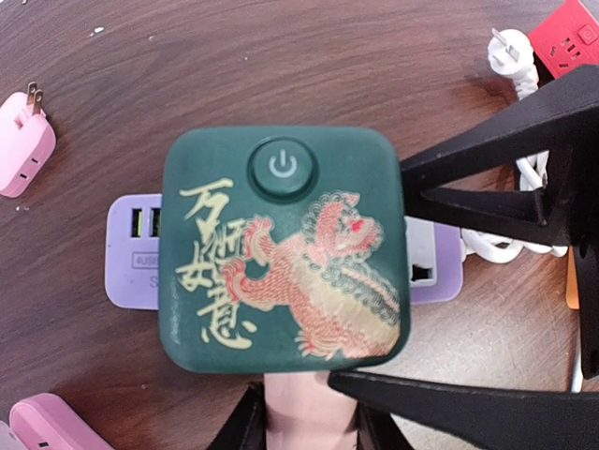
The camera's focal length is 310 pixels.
Input: To get the white plug at (510, 52) out of the picture by the shortest sideways route, do I slide it right or left? Answer in JSON.
Output: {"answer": "right"}
Input: If the white plug at (510, 52) were pushed directly toward the centre of the photo, which way would it move in the image, left or right? Answer in JSON.
Output: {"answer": "left"}
Input: Which is nearer to bumping into the bottom border of the picture: the white plug at (510, 52) or the dark green cube plug at (280, 248)? Answer in JSON.
Output: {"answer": "the dark green cube plug"}
